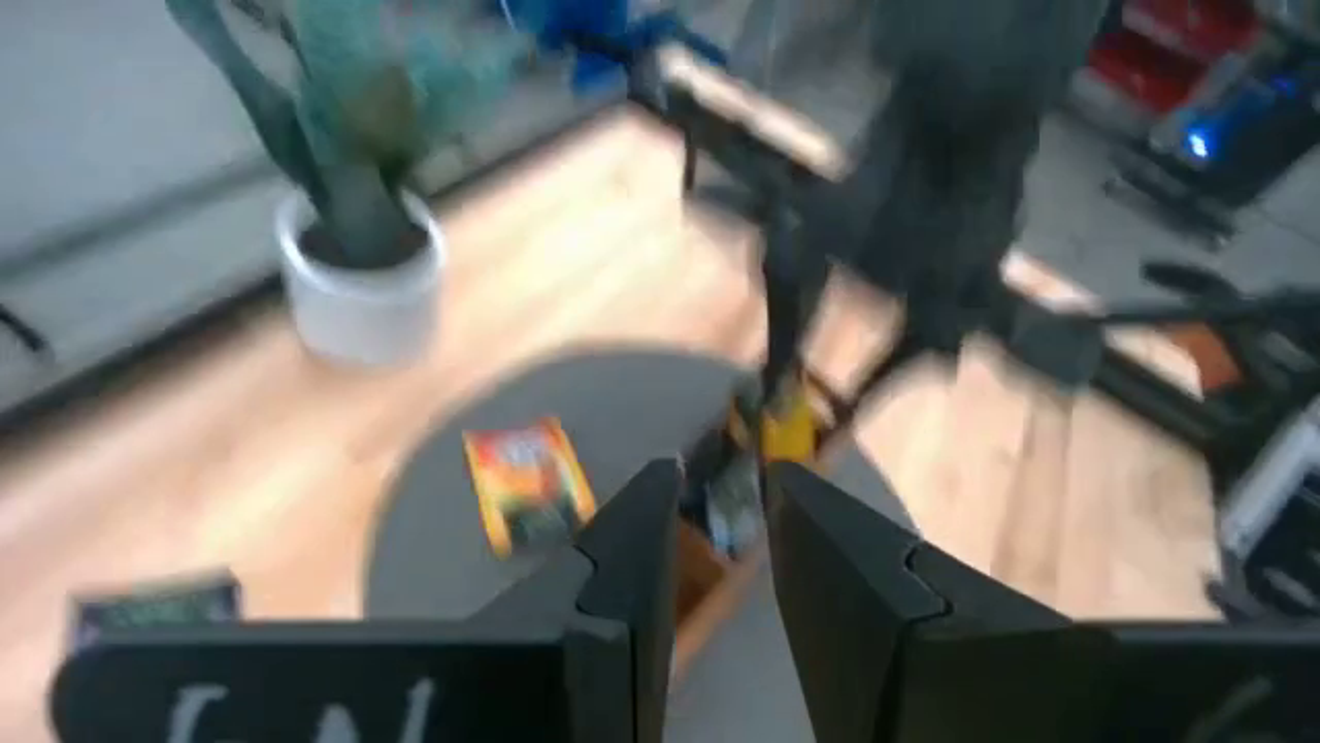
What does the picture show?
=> It shows a gripper's view of a wooden table with a round grey mat, a colourful packet, a container of items, a potted plant and another dark robot arm.
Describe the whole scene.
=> Two dark gripper fingers point towards a light wooden table with a round grey mat on it. An orange and yellow packet and an orange-brown container holding several items are on the mat, with another robot arm reaching over the container. A green plant in a white pot stands to the left, and there is cluttered equipment in the background on the right.
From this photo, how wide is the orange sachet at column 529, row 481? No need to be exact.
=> 0.07 meters
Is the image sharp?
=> No, most of the scene is blurry, though the nearby gripper fingers are clearer.
